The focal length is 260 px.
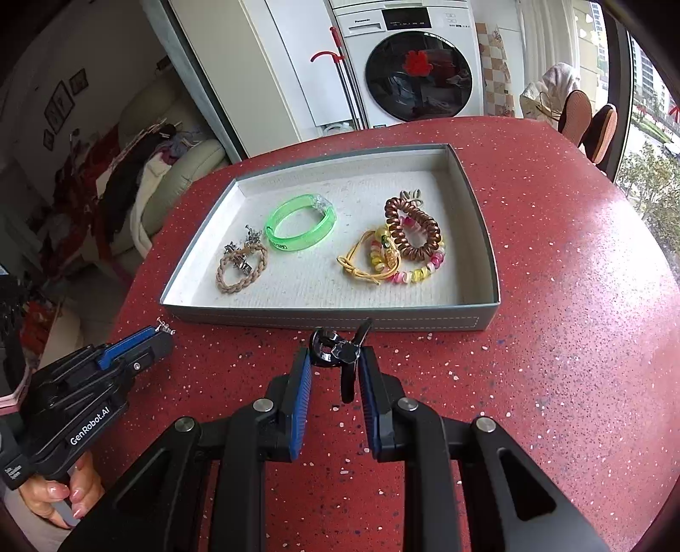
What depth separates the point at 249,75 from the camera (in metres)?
0.69

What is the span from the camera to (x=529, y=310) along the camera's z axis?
0.15 metres

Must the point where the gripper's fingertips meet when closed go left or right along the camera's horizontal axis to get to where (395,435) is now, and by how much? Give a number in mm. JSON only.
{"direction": "right", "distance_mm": 17}

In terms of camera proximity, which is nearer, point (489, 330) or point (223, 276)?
point (489, 330)

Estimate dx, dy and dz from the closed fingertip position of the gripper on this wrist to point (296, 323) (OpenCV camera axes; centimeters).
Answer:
(-2.8, -1.2, 6.1)

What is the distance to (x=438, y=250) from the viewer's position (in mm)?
193

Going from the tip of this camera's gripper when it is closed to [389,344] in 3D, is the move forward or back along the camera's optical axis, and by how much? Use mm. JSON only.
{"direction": "forward", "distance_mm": 46}

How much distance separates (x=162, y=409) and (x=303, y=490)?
0.513 feet

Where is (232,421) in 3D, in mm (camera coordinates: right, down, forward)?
(-30, 39, 66)

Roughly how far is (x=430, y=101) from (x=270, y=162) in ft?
3.25

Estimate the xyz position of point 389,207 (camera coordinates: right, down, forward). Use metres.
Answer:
(0.046, -0.068, 0.202)

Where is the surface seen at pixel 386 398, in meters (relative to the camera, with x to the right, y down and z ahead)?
(0.017, 0.035, 0.079)

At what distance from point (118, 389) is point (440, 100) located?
1368 mm

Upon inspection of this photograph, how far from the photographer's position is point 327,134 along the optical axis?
1.19 meters

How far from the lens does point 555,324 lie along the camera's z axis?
0.459 ft

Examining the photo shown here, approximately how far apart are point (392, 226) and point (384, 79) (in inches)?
44.08

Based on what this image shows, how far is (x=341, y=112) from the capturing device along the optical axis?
1082mm

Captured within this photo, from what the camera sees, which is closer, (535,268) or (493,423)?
(493,423)

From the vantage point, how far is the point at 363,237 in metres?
0.22

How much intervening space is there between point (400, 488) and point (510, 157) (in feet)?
1.25

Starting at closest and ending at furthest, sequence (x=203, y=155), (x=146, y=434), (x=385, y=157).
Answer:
(x=146, y=434) → (x=385, y=157) → (x=203, y=155)

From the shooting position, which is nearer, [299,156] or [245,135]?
[299,156]

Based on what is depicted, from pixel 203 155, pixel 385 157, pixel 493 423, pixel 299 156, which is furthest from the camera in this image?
pixel 203 155

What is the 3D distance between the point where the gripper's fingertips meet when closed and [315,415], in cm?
5.8

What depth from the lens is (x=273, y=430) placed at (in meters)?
0.07

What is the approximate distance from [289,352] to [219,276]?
11.9cm

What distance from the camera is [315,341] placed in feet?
0.39
